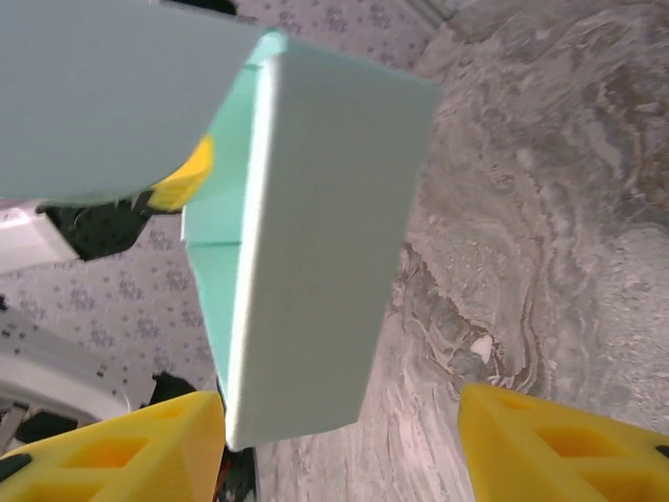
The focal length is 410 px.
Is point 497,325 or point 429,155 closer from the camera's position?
point 497,325

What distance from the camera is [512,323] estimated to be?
0.948 ft

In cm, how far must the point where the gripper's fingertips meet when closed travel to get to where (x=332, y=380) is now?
2.7

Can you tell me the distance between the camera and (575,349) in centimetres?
24.1

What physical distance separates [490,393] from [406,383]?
0.921 feet

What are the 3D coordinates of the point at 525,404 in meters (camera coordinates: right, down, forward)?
(0.037, 0.030, 0.079)

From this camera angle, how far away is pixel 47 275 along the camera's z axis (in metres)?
0.742

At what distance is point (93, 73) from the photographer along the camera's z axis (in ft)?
0.213

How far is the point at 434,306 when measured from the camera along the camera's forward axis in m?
0.370

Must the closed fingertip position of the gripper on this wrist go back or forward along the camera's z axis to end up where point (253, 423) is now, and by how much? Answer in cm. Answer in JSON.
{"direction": "forward", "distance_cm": 1.8}

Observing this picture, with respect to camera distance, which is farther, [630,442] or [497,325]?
[497,325]

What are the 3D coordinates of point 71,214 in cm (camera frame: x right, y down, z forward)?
(-21.1, -2.9, 32.3)

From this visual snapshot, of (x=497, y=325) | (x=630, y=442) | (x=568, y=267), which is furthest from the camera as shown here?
(x=497, y=325)

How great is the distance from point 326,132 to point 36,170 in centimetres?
5.2

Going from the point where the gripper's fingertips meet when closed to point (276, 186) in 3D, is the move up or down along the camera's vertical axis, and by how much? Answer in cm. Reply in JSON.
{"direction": "up", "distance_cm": 4.9}

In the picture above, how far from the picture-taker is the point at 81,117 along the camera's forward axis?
6.5cm

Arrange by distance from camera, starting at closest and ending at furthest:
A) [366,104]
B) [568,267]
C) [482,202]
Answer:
[366,104], [568,267], [482,202]

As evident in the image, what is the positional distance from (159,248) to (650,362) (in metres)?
0.758

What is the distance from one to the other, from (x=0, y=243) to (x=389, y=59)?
2.296 feet

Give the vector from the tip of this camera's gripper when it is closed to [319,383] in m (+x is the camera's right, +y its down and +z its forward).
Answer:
(-0.006, 0.003, 0.024)

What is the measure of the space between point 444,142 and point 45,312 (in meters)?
0.763

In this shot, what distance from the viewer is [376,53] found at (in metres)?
0.784

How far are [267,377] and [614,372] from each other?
0.203 meters

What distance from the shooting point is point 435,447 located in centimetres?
29.2

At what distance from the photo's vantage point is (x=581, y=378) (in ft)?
0.756

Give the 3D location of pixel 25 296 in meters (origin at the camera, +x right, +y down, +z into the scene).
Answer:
(-0.566, 0.082, 0.737)

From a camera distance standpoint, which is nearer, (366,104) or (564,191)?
(366,104)
